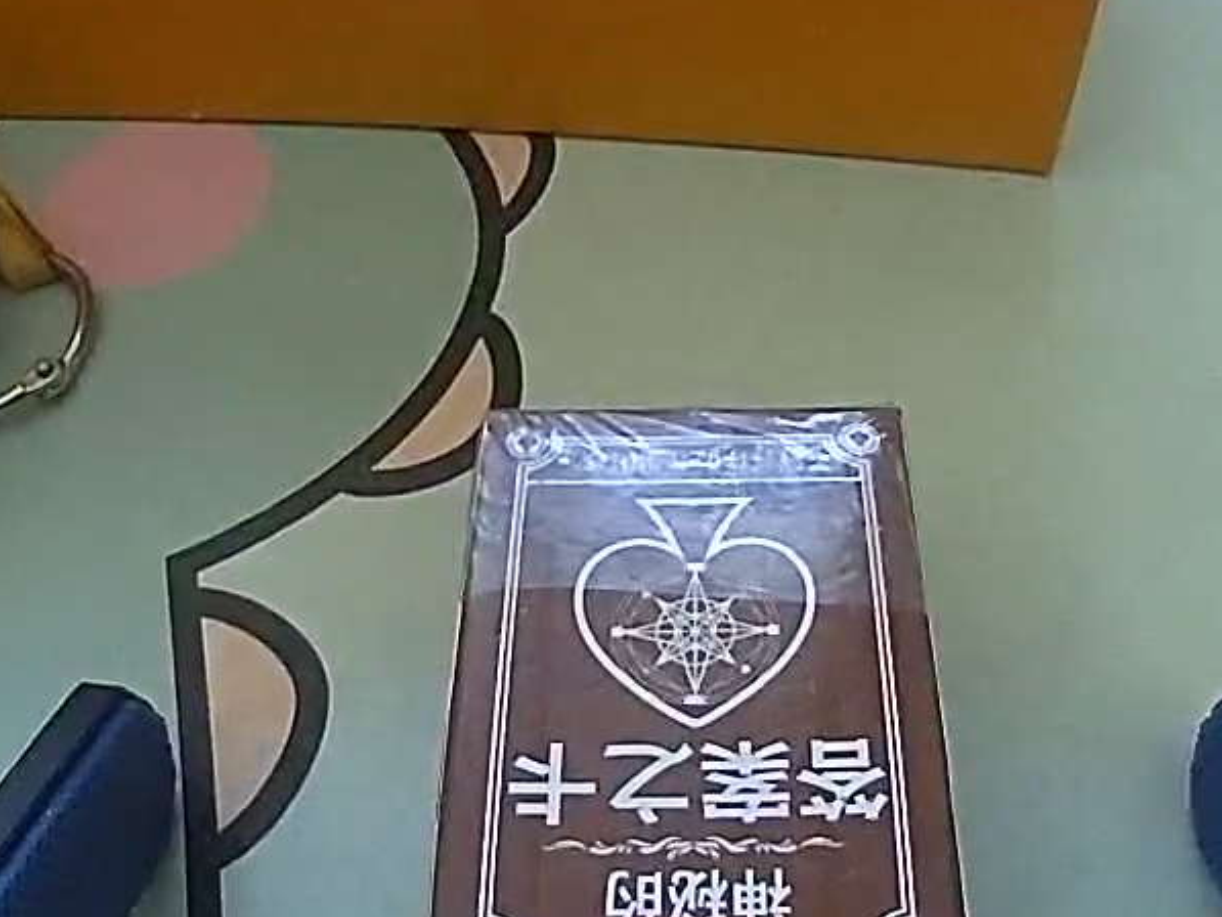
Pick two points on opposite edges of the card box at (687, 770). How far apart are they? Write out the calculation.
Real size ≈ 3.8 cm
Endpoints: (445, 772), (947, 768)
Size in pixels = √((947 - 445)² + (772 - 768)²) = 502 px
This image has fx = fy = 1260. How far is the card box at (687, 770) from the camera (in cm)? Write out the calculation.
Depth = focal length · real size / size in pixels = 1260 · 3.8 / 502 = 9.5 cm
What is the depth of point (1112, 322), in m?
0.15
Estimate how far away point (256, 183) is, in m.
0.17
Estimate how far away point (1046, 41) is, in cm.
14.6
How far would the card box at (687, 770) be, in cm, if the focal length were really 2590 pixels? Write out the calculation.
Depth = focal length · real size / size in pixels = 2590 · 3.8 / 502 = 19.6 cm
